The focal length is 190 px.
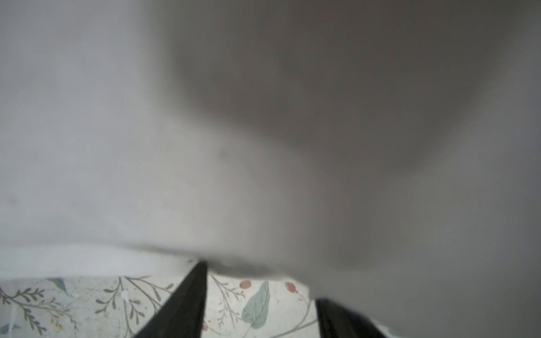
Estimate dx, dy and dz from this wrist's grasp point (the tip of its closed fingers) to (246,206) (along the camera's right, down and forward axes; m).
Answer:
(-0.009, -0.024, 0.036)

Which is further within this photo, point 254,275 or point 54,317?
point 54,317

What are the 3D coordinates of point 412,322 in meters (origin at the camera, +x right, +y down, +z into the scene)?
(0.094, 0.091, 0.117)

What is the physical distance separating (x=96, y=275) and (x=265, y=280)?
133 millimetres

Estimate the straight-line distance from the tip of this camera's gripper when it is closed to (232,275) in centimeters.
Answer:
4.8

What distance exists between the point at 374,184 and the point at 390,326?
8.4cm

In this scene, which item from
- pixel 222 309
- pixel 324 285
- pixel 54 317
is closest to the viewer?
pixel 324 285

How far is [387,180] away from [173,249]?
0.152 metres

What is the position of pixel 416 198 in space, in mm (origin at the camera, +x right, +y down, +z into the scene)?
(95, 20, 115)

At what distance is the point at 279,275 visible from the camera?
12.8 centimetres

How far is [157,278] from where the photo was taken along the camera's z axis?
141 mm

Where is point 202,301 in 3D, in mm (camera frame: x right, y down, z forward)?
(-26, 56, 83)

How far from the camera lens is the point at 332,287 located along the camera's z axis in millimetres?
75

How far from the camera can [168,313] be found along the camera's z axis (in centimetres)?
6.3

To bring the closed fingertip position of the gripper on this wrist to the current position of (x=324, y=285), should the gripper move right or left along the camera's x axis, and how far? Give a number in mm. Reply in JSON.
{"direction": "right", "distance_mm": 29}

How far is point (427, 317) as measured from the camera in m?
0.116

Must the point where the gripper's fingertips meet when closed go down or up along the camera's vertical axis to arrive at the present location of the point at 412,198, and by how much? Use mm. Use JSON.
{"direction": "up", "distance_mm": 31}

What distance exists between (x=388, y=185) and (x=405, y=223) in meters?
0.024

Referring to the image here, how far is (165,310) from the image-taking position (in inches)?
2.52

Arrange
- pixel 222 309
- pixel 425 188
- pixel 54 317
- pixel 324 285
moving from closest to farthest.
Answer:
pixel 324 285 < pixel 425 188 < pixel 222 309 < pixel 54 317

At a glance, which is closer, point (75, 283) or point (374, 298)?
point (374, 298)

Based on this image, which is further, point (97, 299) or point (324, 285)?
point (97, 299)

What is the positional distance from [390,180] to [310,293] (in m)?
0.085

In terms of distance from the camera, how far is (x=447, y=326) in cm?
11.4

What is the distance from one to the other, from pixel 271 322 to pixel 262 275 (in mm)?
30

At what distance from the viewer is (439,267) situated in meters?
0.114

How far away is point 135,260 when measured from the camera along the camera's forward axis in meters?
0.143
